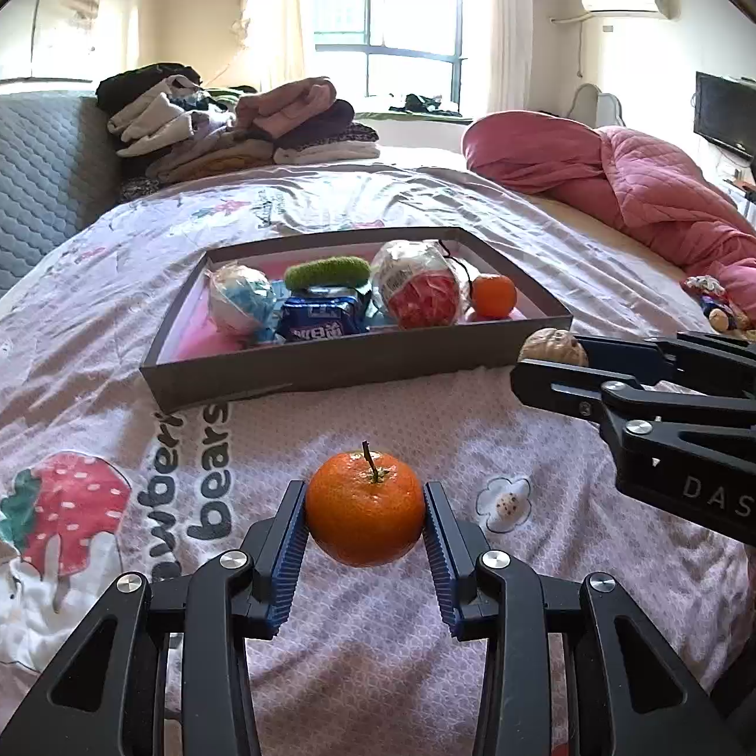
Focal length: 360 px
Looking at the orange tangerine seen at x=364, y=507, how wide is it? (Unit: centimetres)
3.7 cm
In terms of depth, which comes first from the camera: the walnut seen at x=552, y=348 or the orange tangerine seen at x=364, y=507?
the orange tangerine
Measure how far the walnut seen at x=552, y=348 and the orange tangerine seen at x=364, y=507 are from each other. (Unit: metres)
0.099 m
